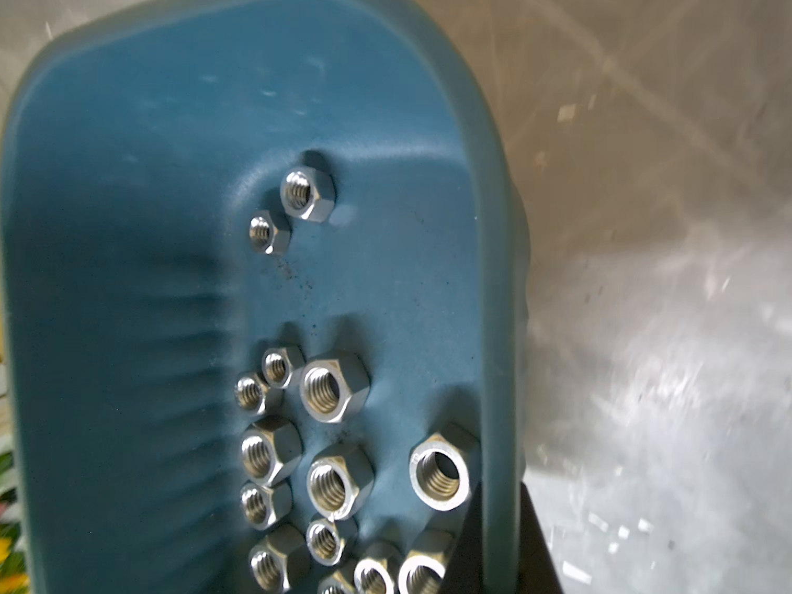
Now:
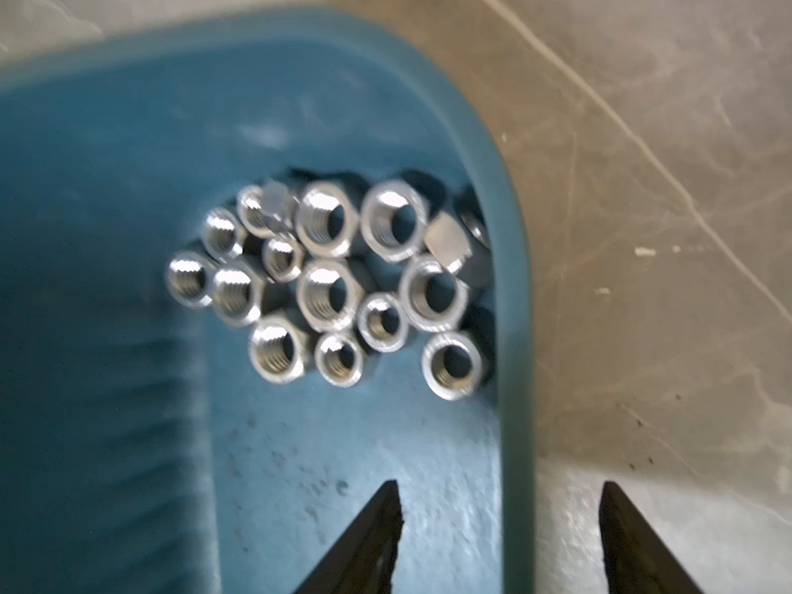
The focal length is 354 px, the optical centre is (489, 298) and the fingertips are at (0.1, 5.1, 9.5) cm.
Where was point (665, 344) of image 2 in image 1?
[596, 192]
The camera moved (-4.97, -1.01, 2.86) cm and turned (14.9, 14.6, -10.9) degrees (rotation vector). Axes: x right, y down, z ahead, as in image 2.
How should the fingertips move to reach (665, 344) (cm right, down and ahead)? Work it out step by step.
Same point in image 1: (596, 192)
Lens distortion: small
Corrected for the turn = (596, 192) rotated by (-14.9, -14.6, 10.9) degrees = (509, 301)
Parallax in x = 509 − 665 = -156 px
Pixels from centre = 509 − 489 = 20 px
Depth = (focal length × move right − pixels from centre × move ahead) ÷ parallax = (354 × (-4.97) − 20 × 2.86) ÷ (-156) = (-1759.38 − 57.2) ÷ (-156) = -1816.58 ÷ (-156) = 11.6 cm
Right of the camera = (x − centre x) × depth ÷ focal length = (665 − 489) × 11.6 ÷ 354 = 5.8 cm
Down from the camera = (y − centre y) × depth ÷ focal length = (344 − 298) × 11.6 ÷ 354 = 1.5 cm
From the fingertips = (right, down, depth) − fingertips = (5.8, 1.5, 11.6) − (0.1, 5.1, 9.5) = (5.7, -3.6, 2.1) cm
Between the fingers? no
